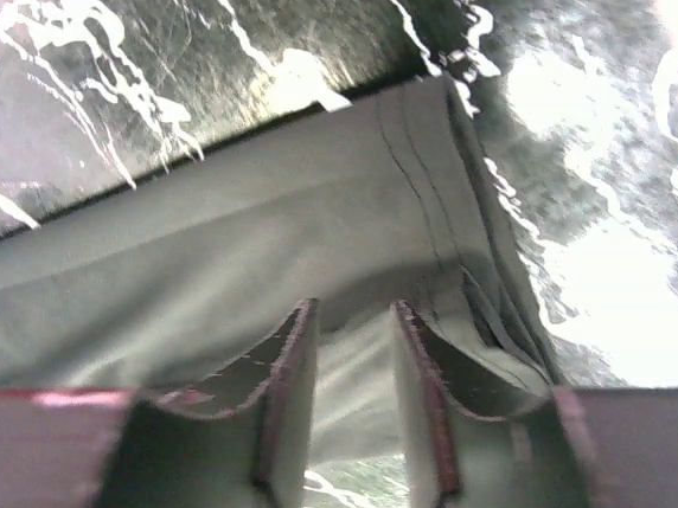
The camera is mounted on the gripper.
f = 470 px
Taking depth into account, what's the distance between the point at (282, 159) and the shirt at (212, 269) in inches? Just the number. 2.6
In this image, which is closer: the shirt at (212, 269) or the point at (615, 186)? point at (615, 186)
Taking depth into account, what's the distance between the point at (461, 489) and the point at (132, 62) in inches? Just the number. 5.8
